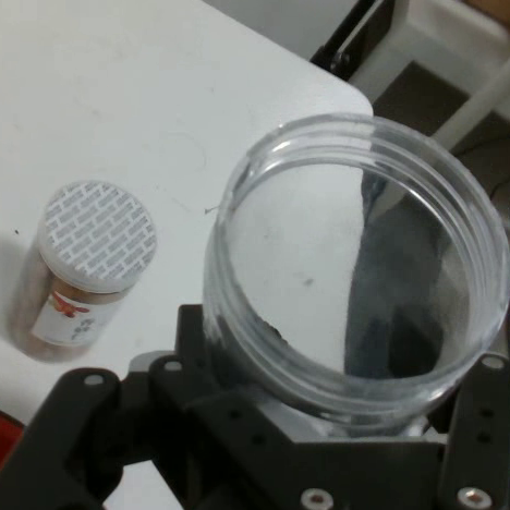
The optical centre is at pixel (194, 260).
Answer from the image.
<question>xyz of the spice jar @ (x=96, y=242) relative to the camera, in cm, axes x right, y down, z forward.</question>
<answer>(-5.4, -1.0, 35.5)</answer>
